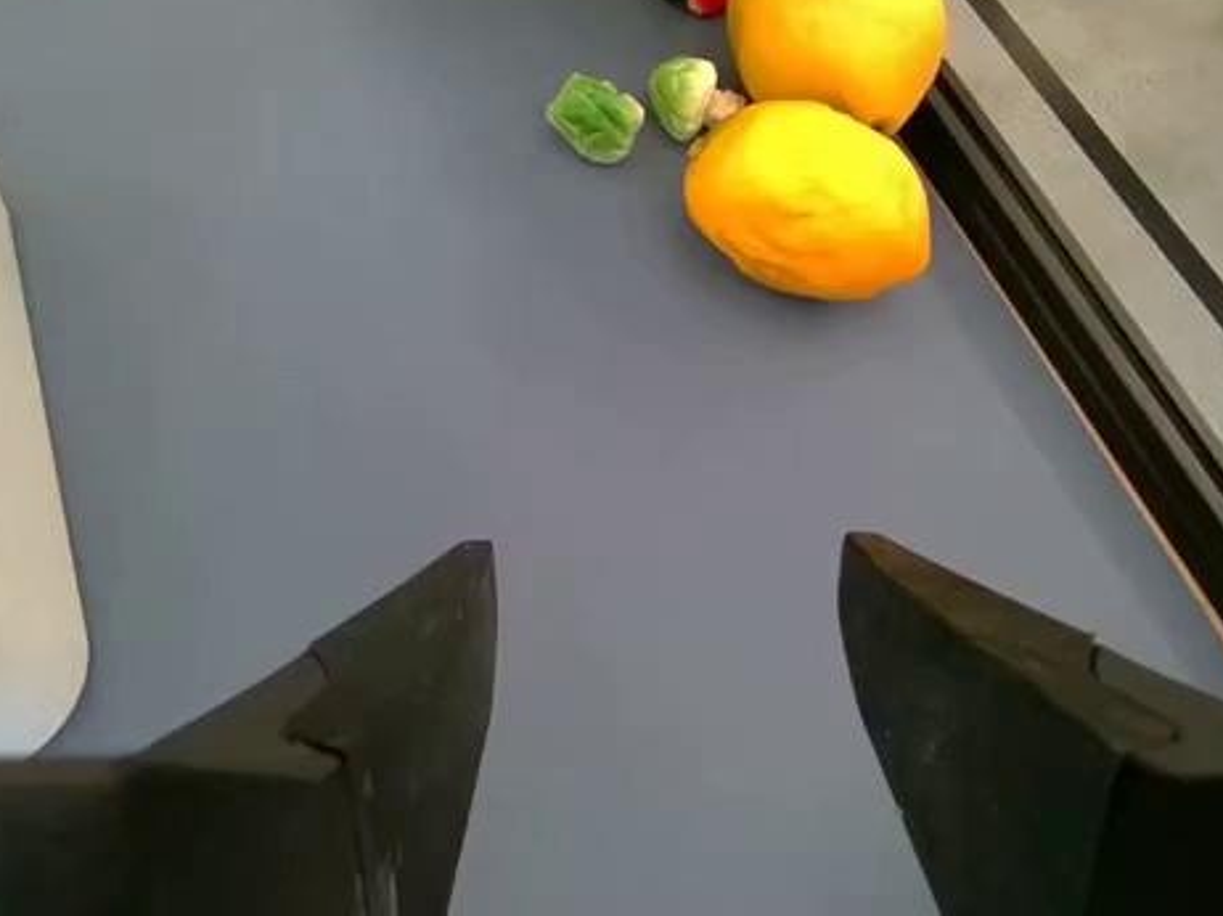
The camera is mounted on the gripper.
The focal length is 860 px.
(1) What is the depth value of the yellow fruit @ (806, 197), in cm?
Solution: 24.6 centimetres
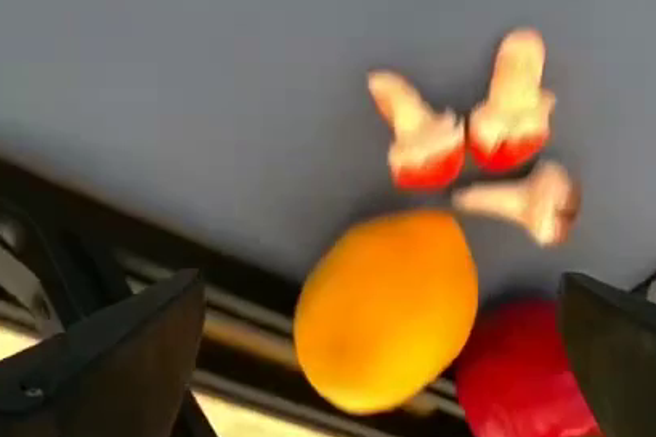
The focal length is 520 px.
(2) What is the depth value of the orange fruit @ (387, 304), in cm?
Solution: 16.1 centimetres
